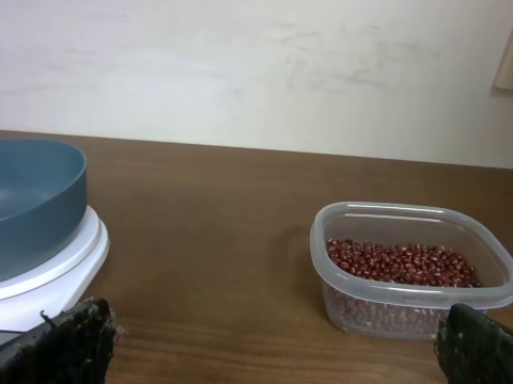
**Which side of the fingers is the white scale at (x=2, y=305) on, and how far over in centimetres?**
21.7 to the left

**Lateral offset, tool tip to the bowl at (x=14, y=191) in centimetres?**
27.5 to the left

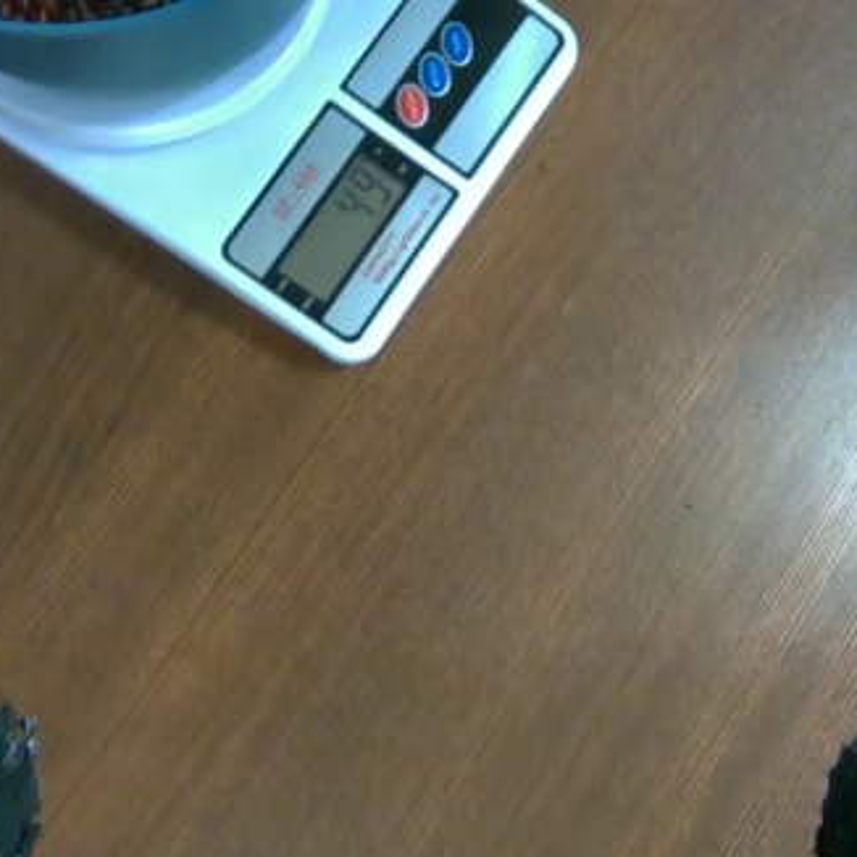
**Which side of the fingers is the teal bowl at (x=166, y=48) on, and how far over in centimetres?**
7.8 to the left

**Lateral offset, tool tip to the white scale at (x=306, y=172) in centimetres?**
4.8 to the left

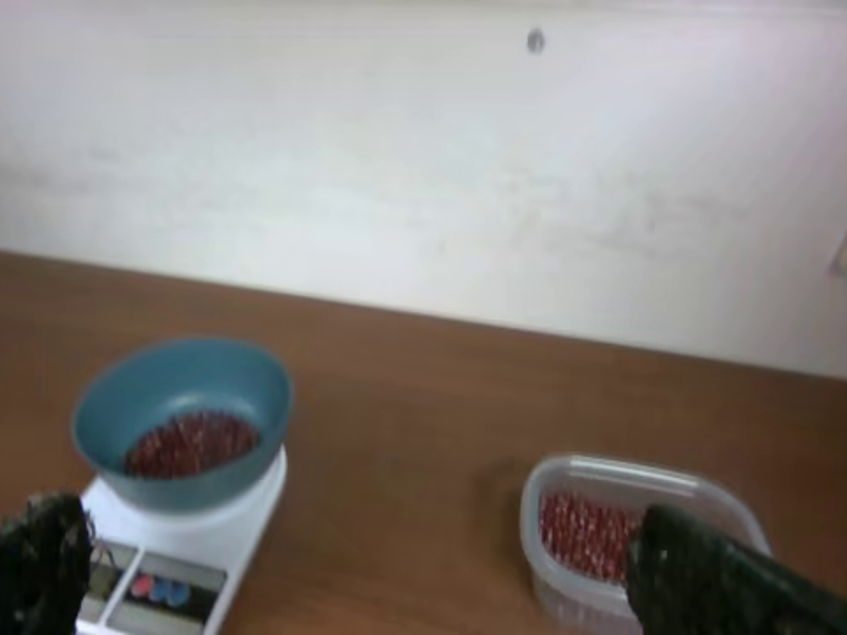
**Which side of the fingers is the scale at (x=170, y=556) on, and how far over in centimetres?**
14.9 to the left

